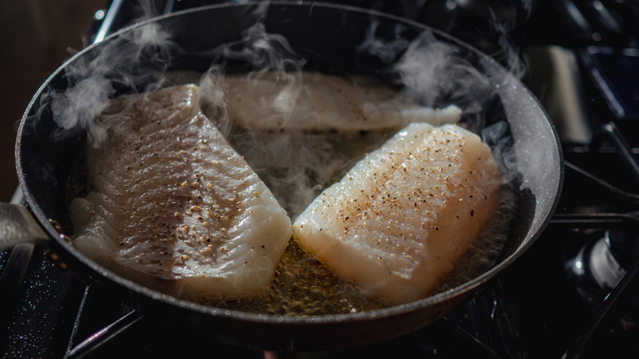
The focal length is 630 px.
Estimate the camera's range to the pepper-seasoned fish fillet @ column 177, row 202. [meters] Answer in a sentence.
Seen from the camera, the pepper-seasoned fish fillet @ column 177, row 202 lies at a depth of 0.311 meters.
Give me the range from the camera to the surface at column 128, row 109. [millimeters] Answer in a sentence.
The distance from the camera to the surface at column 128, row 109 is 351 millimeters.
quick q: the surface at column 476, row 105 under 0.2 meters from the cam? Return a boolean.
False
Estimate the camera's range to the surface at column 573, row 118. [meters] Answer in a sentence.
The range from the camera to the surface at column 573, row 118 is 0.447 meters.
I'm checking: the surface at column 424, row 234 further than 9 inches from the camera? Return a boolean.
True
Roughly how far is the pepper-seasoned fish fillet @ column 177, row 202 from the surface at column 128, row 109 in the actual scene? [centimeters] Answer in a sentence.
As the crow flies, the pepper-seasoned fish fillet @ column 177, row 202 to the surface at column 128, row 109 is 7.4 centimeters.
